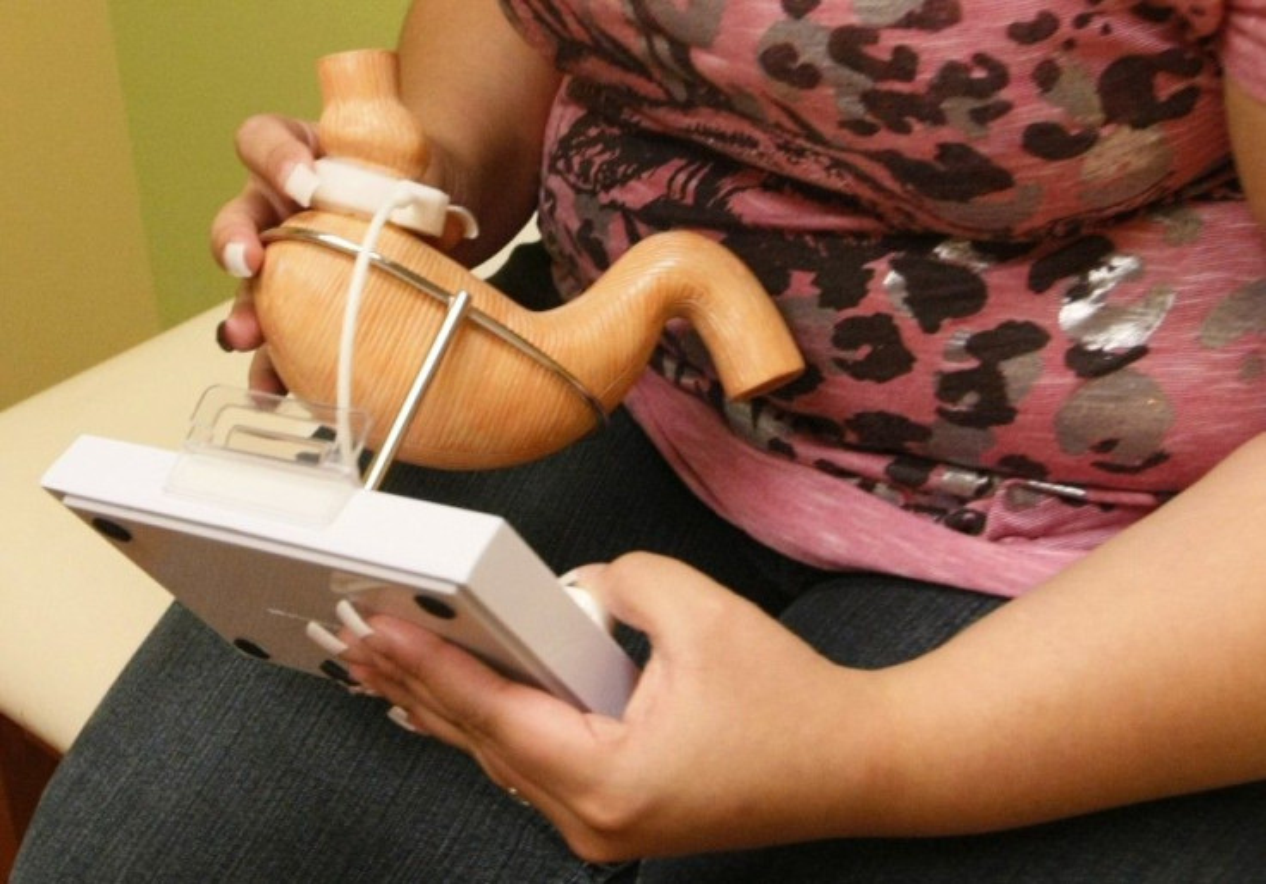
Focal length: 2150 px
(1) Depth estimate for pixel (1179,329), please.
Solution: 65.3 centimeters.
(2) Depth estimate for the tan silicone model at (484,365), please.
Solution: 64.9 centimeters.
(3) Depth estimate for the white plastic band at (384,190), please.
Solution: 65.6 centimeters.
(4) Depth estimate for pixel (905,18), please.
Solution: 61.8 centimeters.
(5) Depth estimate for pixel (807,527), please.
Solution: 73.1 centimeters.
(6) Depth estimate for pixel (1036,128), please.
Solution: 62.4 centimeters.
